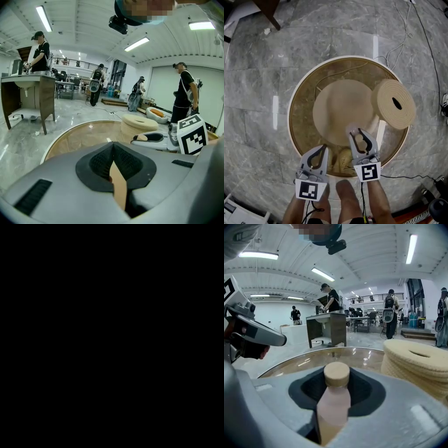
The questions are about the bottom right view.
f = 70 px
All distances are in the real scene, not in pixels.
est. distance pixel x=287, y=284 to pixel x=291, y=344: 3.4 m.
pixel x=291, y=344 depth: 1.9 m.
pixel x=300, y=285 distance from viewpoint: 3.0 m.
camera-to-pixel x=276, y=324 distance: 4.1 m.
